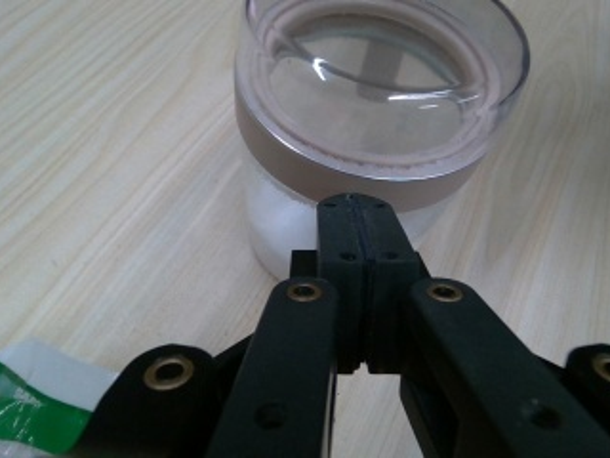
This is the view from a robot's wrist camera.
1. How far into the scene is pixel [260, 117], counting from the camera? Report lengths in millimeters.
119
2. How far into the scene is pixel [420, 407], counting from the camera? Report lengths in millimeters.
75
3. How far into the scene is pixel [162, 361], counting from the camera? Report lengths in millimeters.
63
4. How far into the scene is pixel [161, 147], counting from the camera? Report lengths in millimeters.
214
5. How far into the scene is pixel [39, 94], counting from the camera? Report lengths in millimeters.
224
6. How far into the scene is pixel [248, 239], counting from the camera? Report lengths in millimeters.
190
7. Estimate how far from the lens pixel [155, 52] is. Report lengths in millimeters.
247
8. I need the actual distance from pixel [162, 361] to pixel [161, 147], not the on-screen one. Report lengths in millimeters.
171
